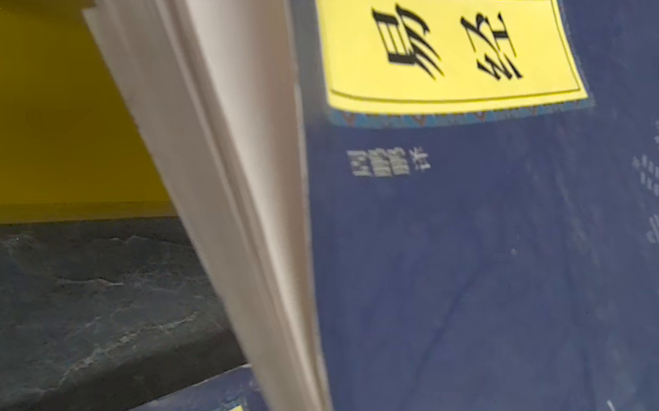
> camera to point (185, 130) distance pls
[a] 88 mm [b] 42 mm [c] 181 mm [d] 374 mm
a
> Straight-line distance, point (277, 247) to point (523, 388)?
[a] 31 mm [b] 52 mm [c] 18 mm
b
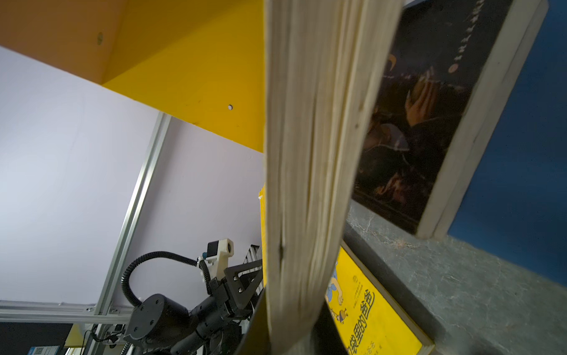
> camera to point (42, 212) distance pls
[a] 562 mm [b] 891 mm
a
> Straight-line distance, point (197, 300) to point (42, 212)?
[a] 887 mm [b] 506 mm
b
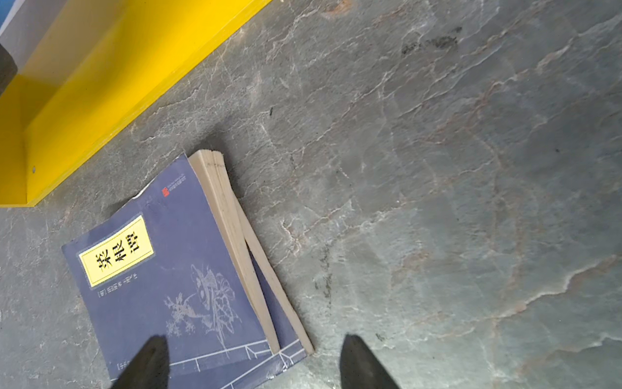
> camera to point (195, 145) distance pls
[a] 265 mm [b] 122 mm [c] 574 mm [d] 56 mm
a
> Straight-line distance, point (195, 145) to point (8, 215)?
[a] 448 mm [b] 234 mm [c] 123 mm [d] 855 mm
a
